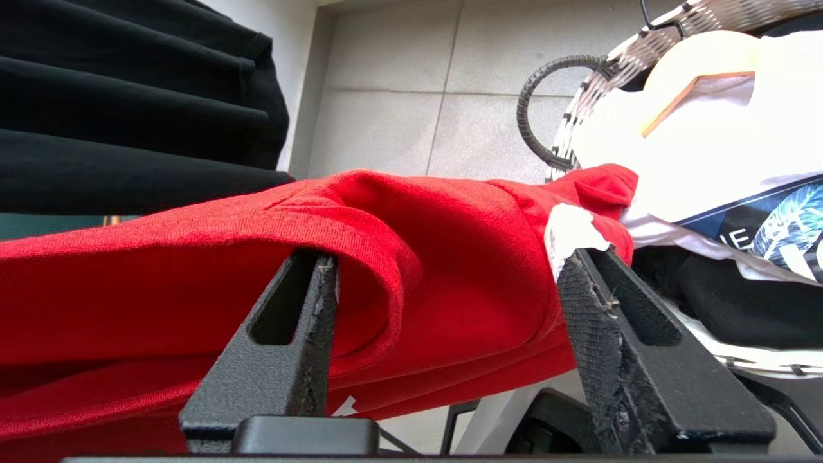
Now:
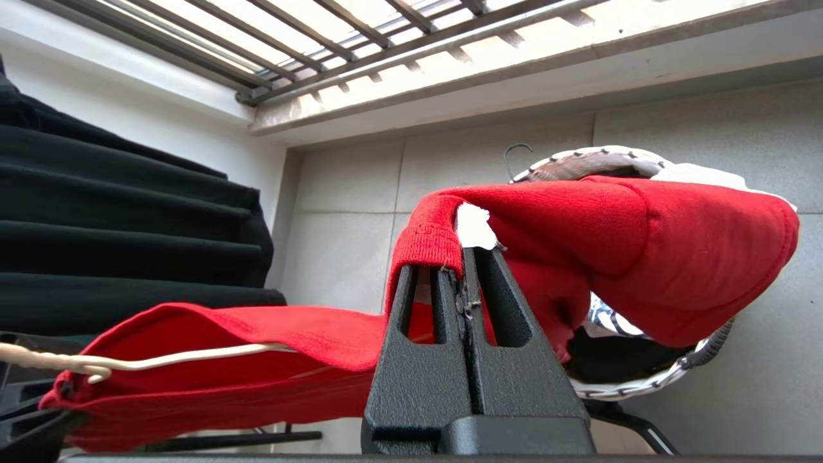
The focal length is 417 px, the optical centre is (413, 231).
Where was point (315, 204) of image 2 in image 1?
[348, 80]
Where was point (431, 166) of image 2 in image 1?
[497, 32]
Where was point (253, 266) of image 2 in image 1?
[256, 139]
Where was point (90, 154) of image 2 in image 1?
out of view
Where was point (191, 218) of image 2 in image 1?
[172, 64]
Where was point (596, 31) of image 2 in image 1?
out of view
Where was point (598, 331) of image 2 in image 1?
[770, 272]
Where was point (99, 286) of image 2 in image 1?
[27, 145]
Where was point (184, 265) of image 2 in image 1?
[160, 129]
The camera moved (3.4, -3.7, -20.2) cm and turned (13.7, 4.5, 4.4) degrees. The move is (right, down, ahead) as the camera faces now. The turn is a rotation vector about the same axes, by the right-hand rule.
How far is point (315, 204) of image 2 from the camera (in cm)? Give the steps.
Same point in image 1: (348, 80)
Lens distortion: small
Without the rotation = (348, 80) rotated by (-13.7, -4.5, -4.4) degrees = (311, 190)
Shift in y = 190 - 204 = -14 px
Pixels from centre = 190 - 231 = -41 px
Depth = (focal length × move down - pixels from centre × move ahead) / shift = (417 × (-3.7) - (-41) × (-20.2)) / (-14) = (-1542.9 - 828.2) / (-14) = -2371.1 / (-14) = 169.4 cm
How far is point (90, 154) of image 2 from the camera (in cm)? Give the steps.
Same point in image 1: out of view, so can't triangulate
Depth by eye ≈ 65.6 cm
